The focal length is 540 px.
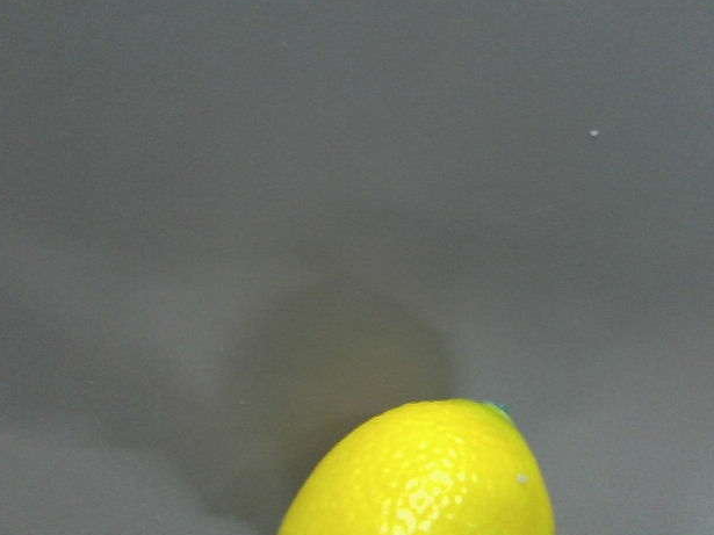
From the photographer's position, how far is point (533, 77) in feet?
0.562

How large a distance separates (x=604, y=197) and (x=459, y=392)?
8.4 centimetres

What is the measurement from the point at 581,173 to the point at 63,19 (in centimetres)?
15.8

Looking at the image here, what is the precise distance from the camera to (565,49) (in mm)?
174

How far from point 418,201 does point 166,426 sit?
9.7 cm

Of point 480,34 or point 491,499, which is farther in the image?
point 480,34

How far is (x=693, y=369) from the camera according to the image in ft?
0.694

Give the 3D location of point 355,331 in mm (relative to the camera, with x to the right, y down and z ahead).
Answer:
(0, 19, 164)

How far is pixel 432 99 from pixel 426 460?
0.102 m

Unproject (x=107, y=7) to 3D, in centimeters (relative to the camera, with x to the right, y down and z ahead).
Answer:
(-6.1, -6.3, 13.2)

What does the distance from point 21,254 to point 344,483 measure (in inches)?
3.78

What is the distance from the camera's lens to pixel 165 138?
0.140 m

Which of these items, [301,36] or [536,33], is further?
[536,33]

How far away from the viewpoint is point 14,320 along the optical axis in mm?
135

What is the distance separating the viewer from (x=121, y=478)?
0.487 feet

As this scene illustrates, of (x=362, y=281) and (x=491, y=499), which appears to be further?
(x=362, y=281)

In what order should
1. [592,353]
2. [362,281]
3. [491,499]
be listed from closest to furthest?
[491,499]
[362,281]
[592,353]

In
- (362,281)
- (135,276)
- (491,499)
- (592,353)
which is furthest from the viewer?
(592,353)

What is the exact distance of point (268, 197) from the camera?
0.151 meters

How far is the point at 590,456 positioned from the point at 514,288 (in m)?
0.075

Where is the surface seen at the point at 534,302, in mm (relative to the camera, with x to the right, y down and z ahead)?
(60, 12, 183)

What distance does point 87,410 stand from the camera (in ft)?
0.470

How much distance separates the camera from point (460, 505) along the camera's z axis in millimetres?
115
